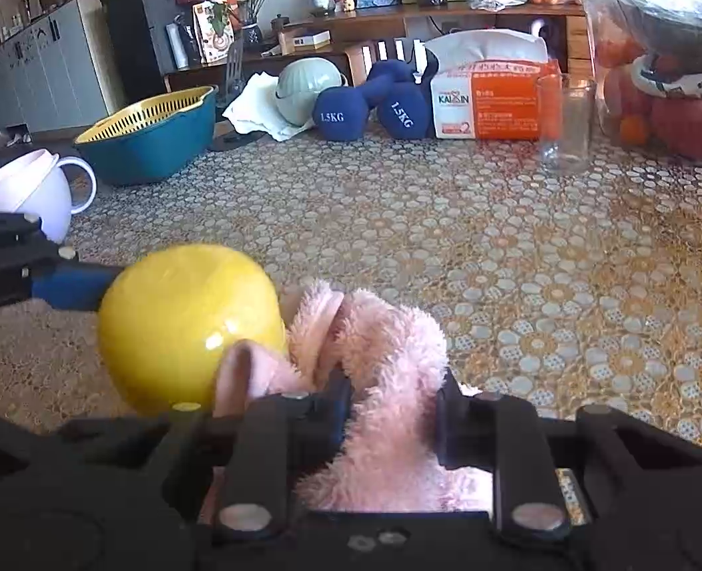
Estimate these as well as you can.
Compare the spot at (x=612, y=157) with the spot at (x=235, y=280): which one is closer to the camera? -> the spot at (x=235, y=280)
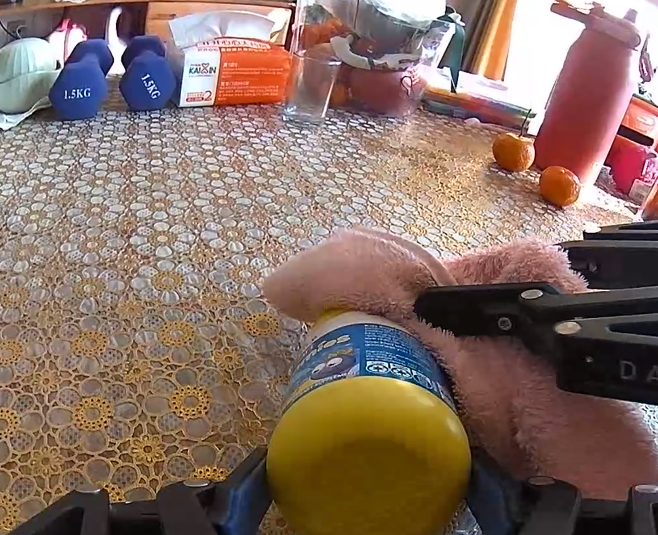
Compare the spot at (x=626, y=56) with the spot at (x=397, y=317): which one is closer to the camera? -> the spot at (x=397, y=317)
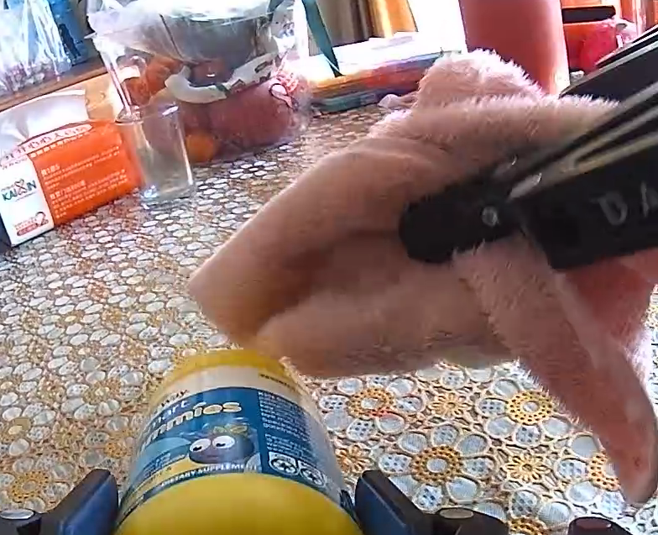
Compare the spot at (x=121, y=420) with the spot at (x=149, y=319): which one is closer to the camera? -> the spot at (x=121, y=420)
